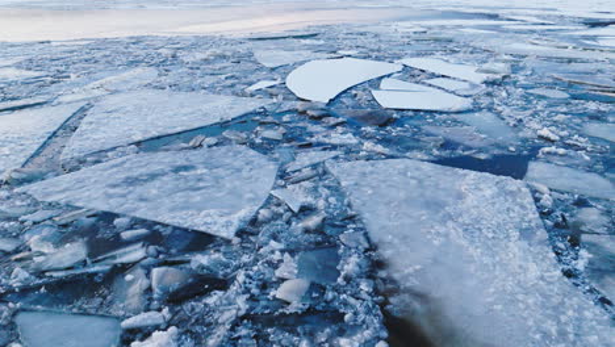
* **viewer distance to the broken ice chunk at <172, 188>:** 496.9 centimetres.
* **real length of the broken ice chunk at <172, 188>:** 280.0 centimetres.
